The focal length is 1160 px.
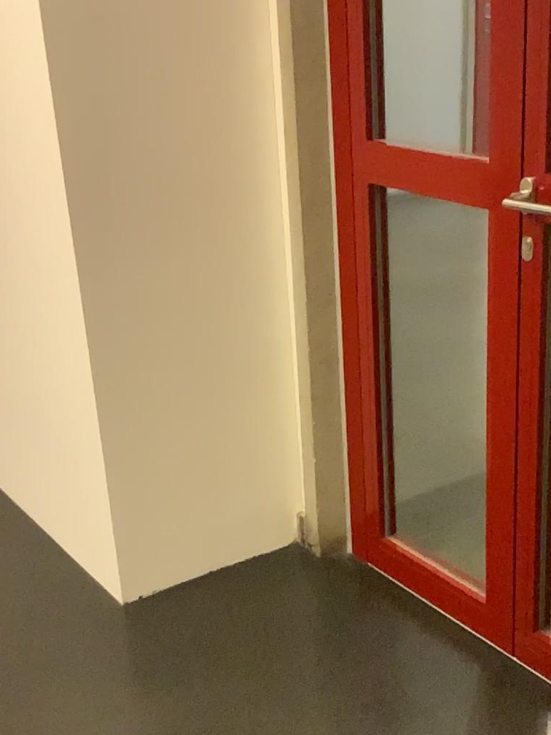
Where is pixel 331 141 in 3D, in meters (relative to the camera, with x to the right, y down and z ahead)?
(0.13, -0.50, 2.62)

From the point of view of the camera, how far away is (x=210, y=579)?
3.00m

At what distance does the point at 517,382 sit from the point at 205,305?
2.79 feet

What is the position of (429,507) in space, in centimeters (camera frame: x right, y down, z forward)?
(44, 40, 331)

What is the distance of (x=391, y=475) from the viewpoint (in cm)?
338

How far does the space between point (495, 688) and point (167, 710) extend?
0.71m

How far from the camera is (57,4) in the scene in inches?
98.0

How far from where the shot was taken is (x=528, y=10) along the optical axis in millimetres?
2065

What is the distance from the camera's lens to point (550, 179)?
2.16 m

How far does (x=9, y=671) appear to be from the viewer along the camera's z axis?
2.66 metres

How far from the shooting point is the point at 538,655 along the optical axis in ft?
7.99

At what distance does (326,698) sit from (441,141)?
1455 mm

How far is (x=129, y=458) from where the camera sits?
2792 mm

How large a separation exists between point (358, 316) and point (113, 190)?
637mm

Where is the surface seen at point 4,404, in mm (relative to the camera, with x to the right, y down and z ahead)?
(-755, 104, 3289)

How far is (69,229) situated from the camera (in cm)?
263
